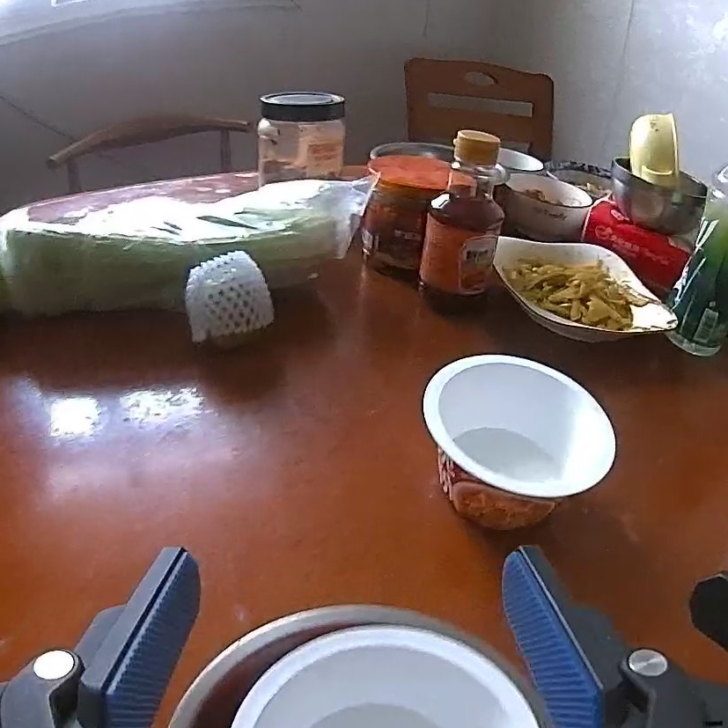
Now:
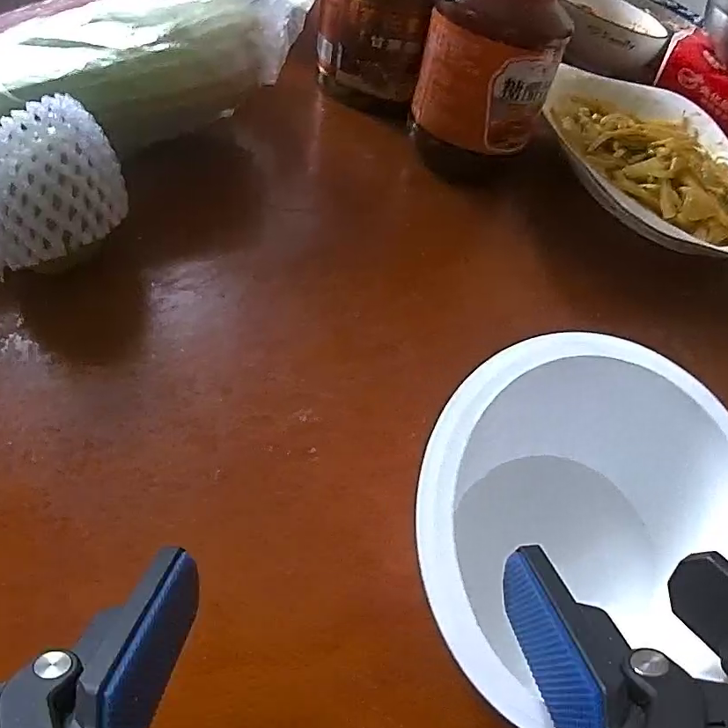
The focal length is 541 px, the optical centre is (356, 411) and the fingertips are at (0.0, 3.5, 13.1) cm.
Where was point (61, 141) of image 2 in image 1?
[240, 276]
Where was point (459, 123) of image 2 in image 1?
[445, 278]
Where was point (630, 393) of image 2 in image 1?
[533, 386]
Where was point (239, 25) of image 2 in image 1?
[326, 224]
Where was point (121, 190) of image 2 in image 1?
[270, 306]
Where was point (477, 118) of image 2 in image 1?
[454, 274]
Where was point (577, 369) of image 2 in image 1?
[499, 371]
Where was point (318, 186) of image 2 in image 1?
[368, 316]
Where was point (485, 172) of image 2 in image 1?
[464, 308]
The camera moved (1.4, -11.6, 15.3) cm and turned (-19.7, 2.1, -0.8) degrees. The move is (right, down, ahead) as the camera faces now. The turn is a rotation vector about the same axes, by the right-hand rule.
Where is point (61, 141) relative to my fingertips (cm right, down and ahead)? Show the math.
Match in image 1: (240, 276)
Lens distortion: too large to triangulate
Depth by eye ≈ 14.8 cm
Right of the camera ≈ -10.1 cm
Down from the camera ≈ -9.3 cm
From the fingertips = (right, down, depth) - fingertips = (-10.1, -9.3, 14.8) - (0.0, 3.5, 13.1) = (-10.1, -12.8, 1.7) cm
Between the fingers? no
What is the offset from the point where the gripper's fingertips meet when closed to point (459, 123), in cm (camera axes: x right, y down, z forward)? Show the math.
Match in image 1: (445, 278)
Lens distortion: too large to triangulate
Depth by eye ≈ 21.4 cm
Right of the camera ≈ 4.6 cm
Down from the camera ≈ -12.9 cm
From the fingertips = (right, down, depth) - fingertips = (4.6, -12.9, 21.4) - (0.0, 3.5, 13.1) = (4.6, -16.4, 8.3) cm
Between the fingers? no
